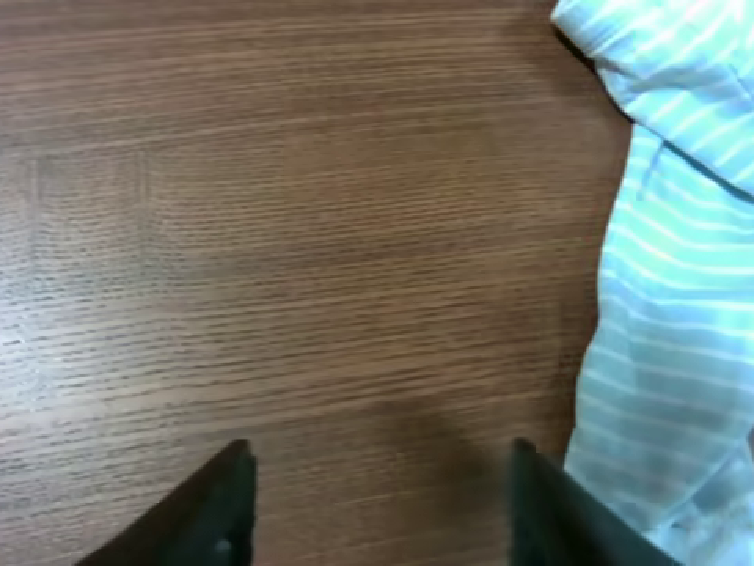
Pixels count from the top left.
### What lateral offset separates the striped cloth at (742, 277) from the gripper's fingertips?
145 mm right

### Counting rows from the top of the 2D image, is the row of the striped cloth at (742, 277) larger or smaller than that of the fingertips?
smaller

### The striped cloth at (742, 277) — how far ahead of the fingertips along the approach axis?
approx. 115 mm

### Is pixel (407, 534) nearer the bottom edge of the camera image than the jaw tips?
yes

